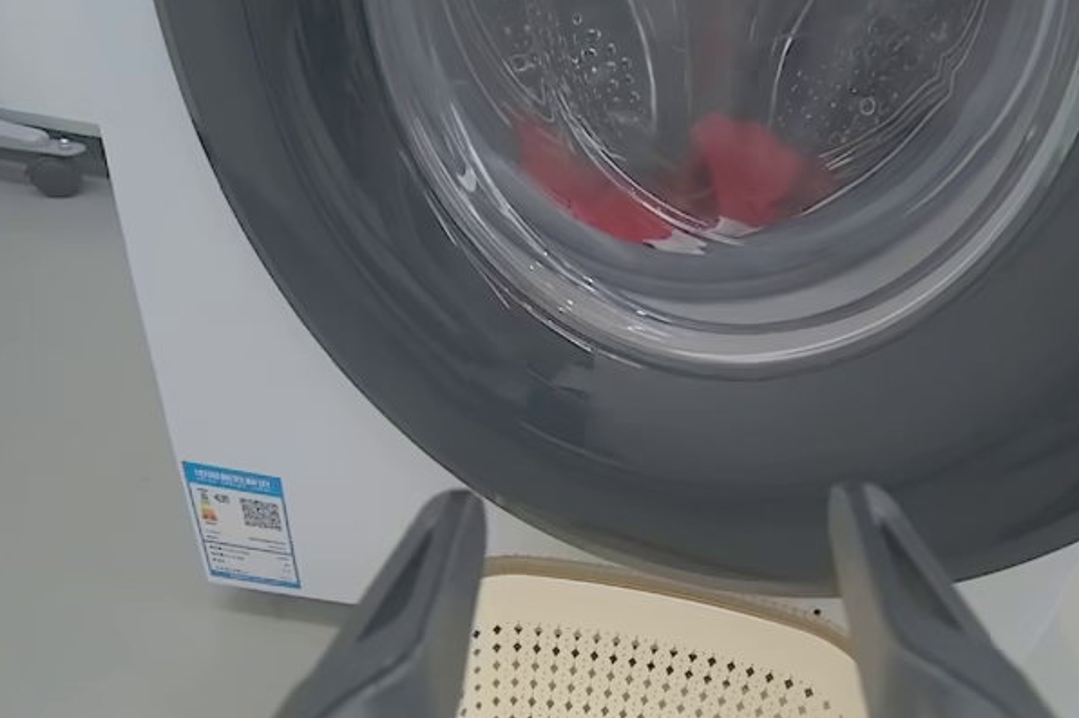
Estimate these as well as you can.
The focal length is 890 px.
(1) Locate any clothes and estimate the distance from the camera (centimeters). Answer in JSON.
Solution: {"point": [752, 169], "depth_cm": 48.7}
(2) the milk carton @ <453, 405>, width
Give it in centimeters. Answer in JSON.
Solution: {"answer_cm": null}
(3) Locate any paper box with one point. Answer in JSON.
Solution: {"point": null}
